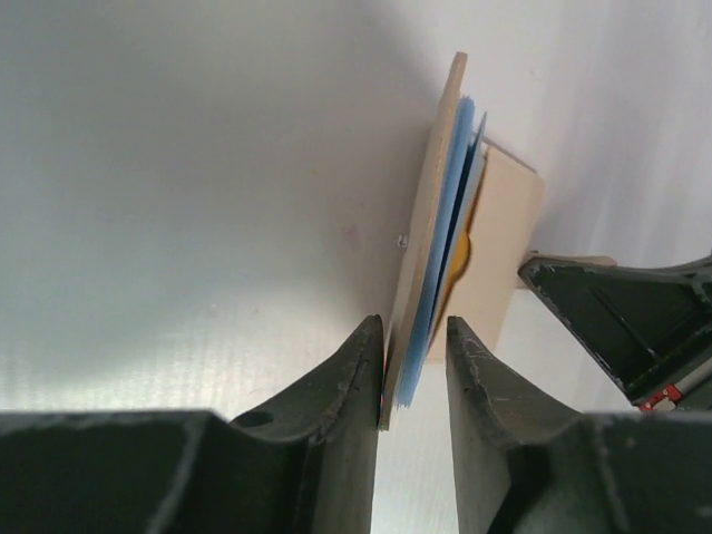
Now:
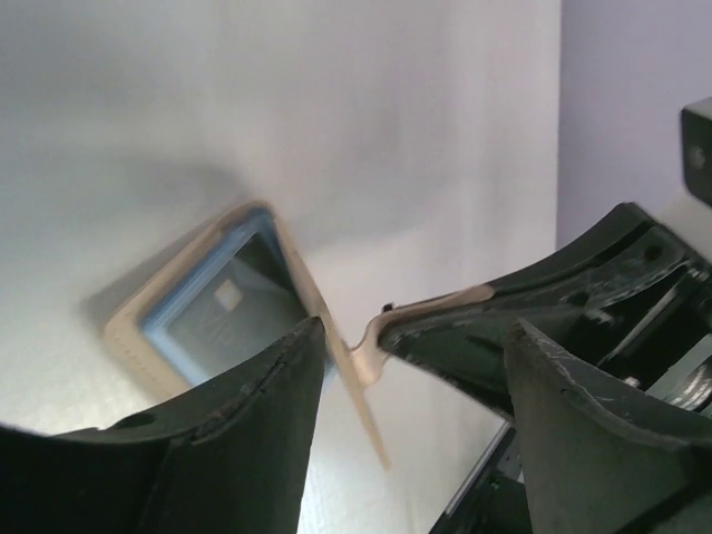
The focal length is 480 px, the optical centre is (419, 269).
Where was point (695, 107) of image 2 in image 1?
moved
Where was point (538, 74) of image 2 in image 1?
out of view
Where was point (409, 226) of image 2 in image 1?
[602, 246]
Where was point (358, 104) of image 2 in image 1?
[603, 127]
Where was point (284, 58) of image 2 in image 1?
[577, 72]
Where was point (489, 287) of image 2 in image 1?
moved
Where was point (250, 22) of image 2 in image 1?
[568, 38]
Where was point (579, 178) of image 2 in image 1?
out of view
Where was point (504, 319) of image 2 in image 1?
moved
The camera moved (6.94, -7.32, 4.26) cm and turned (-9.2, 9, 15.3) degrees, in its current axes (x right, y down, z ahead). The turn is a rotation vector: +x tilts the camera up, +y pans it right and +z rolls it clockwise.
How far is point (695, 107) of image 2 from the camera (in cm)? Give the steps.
In image 1: it moved, so can't triangulate
Depth by eye ≈ 19.3 cm
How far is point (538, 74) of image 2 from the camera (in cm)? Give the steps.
In image 1: out of view, so can't triangulate
Depth by eye ≈ 48.7 cm
